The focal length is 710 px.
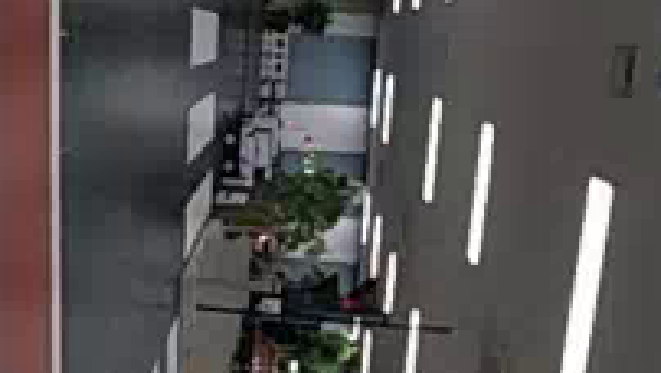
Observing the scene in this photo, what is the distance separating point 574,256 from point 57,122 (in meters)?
3.109

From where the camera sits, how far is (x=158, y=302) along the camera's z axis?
5622 mm

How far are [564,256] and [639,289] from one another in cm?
99.6

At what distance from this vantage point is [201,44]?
279.41 inches

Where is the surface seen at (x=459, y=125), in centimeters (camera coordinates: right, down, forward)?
(131.0, -64.1, 778.2)

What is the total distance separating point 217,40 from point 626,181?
17.694 ft

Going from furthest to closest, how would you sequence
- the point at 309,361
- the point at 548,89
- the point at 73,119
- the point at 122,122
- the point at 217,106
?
the point at 309,361 → the point at 217,106 → the point at 548,89 → the point at 122,122 → the point at 73,119

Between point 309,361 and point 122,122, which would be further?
point 309,361

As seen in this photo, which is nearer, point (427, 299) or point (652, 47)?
point (652, 47)

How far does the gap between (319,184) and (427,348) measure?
2.773m

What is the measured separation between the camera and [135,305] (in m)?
4.753

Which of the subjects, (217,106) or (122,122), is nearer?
(122,122)

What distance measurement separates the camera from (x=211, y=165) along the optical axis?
837.0cm

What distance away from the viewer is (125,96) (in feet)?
13.822

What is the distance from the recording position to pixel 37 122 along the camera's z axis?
2783 mm

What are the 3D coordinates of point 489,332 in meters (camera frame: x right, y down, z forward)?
(1.271, 1.202, 6.206)

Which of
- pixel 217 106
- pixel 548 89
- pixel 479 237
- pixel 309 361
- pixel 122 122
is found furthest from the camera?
pixel 309 361

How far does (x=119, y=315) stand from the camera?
4.360 m

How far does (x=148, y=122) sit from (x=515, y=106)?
113.35 inches

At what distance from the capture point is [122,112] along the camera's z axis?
4120 millimetres

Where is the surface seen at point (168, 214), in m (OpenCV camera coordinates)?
(-1.370, 0.235, 5.853)

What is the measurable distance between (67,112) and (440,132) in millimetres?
5963

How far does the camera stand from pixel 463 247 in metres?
7.190
